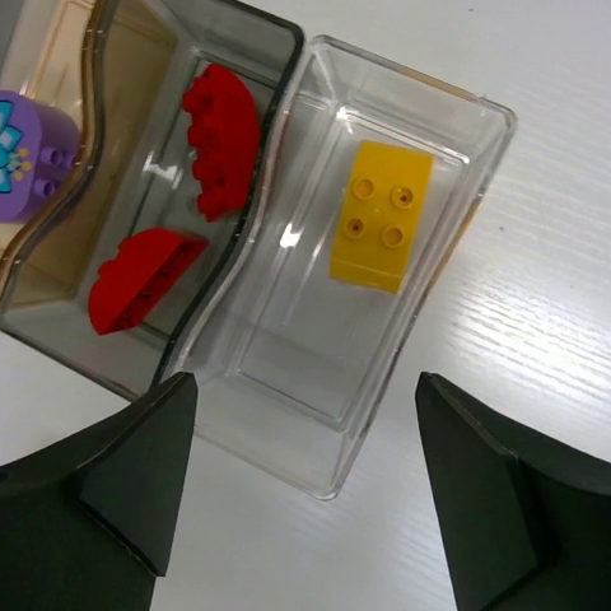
- Before the grasp: does the yellow lego fit within a 7 cm grip aperture? Return a boolean.
- true
- depth from camera for the yellow lego
- 20.5 cm
- how big is the yellow lego lengthwise
- 5.9 cm
